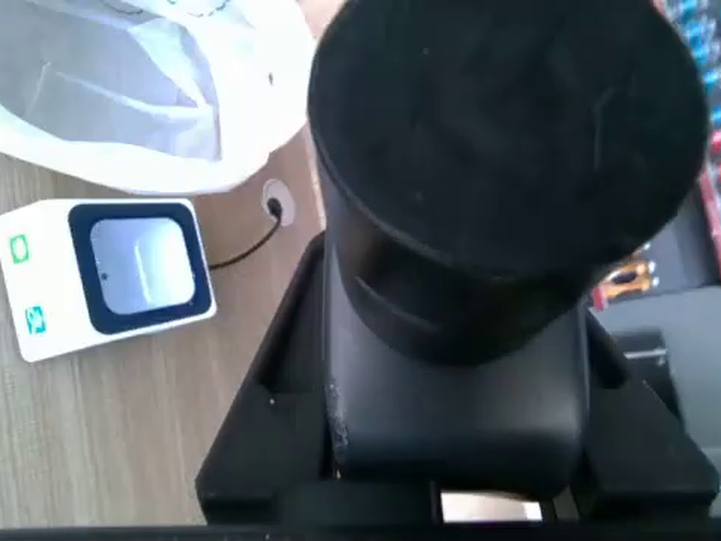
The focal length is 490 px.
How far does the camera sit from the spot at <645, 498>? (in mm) Estimated at 66mm.
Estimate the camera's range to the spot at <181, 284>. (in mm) It's 343mm away.
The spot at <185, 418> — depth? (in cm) It's roughly 40.0cm from the lens.
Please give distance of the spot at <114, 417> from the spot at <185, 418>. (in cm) It comes to 6.0cm.
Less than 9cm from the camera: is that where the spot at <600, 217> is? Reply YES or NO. YES
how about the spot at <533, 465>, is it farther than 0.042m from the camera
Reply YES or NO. YES
